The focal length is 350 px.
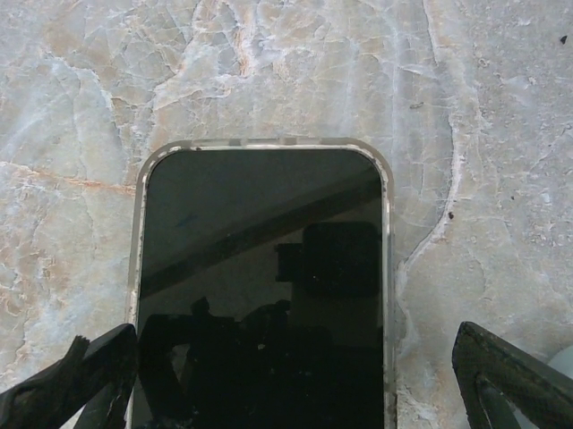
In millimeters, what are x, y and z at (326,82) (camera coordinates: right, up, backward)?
(12, 43, -113)

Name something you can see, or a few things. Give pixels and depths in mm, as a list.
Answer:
- phone [264, 295]: 105 mm
- worktop [269, 71]: 115 mm

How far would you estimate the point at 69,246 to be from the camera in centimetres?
11.5

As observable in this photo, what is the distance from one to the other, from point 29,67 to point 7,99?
0.045ft

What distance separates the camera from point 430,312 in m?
0.10

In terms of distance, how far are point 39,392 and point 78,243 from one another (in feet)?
0.21

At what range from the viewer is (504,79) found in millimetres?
107

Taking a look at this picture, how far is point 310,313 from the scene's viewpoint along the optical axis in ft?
0.34

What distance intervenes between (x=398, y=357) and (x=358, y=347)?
0.01 metres

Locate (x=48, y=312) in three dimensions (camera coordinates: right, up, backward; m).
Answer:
(-0.079, -0.032, -0.114)

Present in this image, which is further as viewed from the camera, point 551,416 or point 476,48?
point 476,48

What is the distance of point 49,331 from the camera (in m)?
0.11

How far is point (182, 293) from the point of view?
0.353ft

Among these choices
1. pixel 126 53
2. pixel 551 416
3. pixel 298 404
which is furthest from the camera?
pixel 126 53

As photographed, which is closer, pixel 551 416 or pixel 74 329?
pixel 551 416

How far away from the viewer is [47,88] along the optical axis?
122 mm

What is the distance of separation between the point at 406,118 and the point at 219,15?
0.07 metres

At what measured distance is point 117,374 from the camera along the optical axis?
0.276ft
